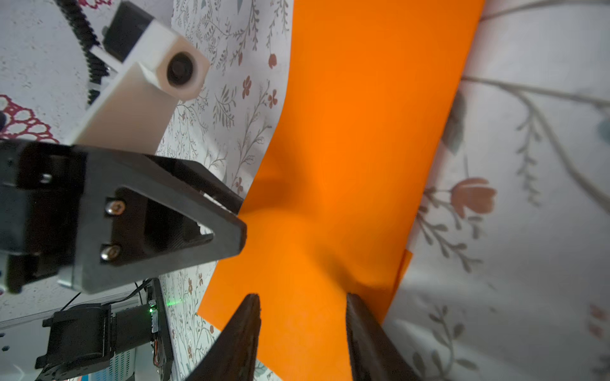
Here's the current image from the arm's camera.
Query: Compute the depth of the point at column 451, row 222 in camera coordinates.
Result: 0.071 m
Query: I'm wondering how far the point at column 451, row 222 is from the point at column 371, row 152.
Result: 0.038 m
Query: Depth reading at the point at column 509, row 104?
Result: 0.061 m
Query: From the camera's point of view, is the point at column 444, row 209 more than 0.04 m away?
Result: Yes
